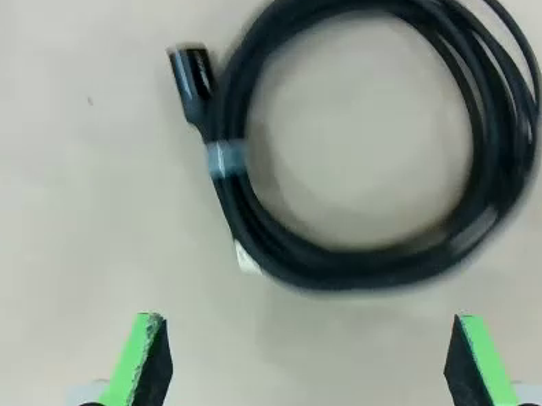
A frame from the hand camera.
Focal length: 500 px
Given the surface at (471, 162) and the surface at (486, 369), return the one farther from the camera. the surface at (471, 162)
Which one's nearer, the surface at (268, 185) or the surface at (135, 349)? the surface at (135, 349)
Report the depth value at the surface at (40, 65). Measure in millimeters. 206 millimeters
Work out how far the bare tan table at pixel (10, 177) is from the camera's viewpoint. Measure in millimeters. 215 millimeters
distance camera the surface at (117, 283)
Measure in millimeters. 220 millimeters
